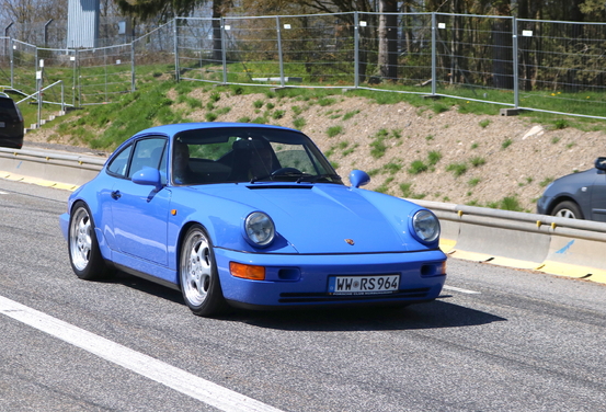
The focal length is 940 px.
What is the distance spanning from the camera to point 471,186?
1556 cm

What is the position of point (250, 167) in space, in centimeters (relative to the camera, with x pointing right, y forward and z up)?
(-40, 714, 29)

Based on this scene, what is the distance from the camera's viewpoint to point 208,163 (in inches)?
281

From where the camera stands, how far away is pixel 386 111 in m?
19.7

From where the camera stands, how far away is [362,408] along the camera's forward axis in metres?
4.43

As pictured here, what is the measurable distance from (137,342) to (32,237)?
5.31 meters

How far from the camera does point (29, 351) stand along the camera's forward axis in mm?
5413

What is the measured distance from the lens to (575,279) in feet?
29.7

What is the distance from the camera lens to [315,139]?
20119 mm

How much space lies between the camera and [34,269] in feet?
27.4

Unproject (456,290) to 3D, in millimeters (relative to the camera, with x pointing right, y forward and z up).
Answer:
(1299, 7999, -719)

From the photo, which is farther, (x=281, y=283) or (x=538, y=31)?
(x=538, y=31)

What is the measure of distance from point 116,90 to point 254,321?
84.5ft

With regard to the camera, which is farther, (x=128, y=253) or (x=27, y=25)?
(x=27, y=25)

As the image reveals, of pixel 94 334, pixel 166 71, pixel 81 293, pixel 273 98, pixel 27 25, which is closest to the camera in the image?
pixel 94 334

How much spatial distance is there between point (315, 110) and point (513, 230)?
11.9 metres

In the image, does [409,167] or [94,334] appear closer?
[94,334]

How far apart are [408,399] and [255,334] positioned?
1599mm

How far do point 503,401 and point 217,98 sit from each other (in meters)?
20.5

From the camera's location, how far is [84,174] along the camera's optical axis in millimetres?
17330

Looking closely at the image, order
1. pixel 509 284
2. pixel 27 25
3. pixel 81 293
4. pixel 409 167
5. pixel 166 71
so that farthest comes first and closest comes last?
pixel 27 25, pixel 166 71, pixel 409 167, pixel 509 284, pixel 81 293

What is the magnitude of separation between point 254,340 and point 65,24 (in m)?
45.9

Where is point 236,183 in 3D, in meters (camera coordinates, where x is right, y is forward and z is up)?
(-0.49, 6.97, 0.17)
